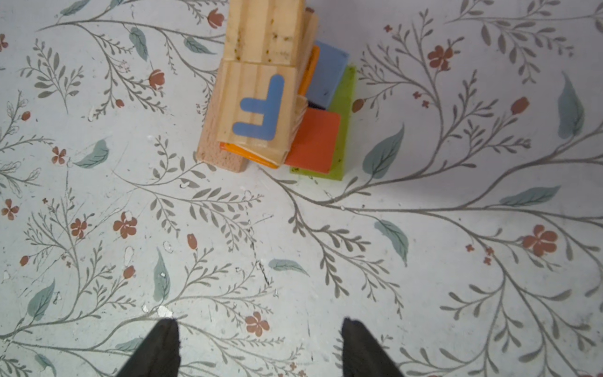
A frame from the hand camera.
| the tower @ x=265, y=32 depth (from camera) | 4.6 in |
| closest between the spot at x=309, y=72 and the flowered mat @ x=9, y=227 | the spot at x=309, y=72 |
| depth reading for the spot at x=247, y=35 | 4.6 in |
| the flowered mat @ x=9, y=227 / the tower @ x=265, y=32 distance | 9.2 in |
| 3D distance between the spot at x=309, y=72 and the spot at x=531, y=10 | 5.2 in |
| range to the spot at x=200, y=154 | 7.1 in |
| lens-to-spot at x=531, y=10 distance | 7.1 in |
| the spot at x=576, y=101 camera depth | 7.2 in |
